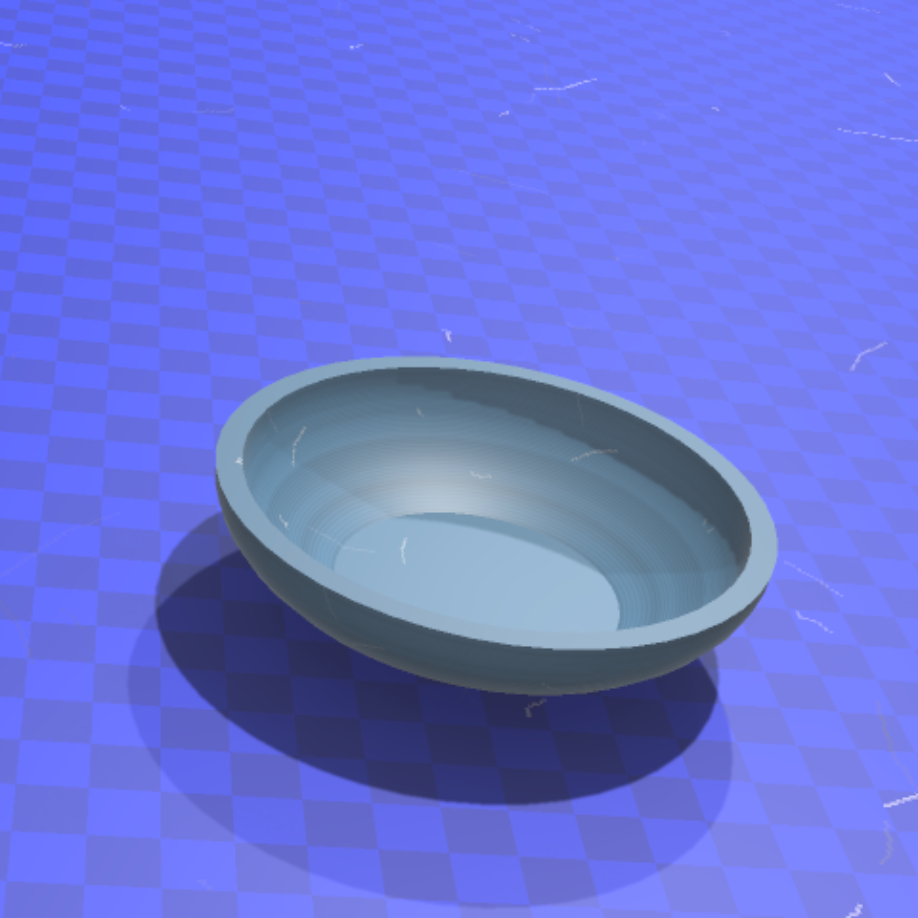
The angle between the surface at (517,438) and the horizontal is 49 deg.
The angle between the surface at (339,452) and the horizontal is 43 deg.
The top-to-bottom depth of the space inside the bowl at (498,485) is 2.0 centimetres.
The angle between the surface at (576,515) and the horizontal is 32 deg.
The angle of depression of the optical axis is 28 deg.
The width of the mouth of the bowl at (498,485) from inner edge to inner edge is 8.4 centimetres.
